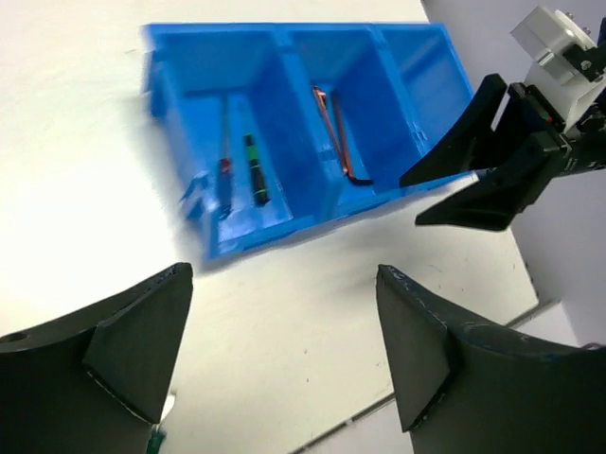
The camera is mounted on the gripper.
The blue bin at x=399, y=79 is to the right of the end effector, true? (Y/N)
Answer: Y
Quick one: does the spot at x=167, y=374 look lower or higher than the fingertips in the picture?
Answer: lower
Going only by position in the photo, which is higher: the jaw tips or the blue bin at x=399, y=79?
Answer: the blue bin at x=399, y=79
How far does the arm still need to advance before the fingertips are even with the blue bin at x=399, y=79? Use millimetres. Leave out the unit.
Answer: 393
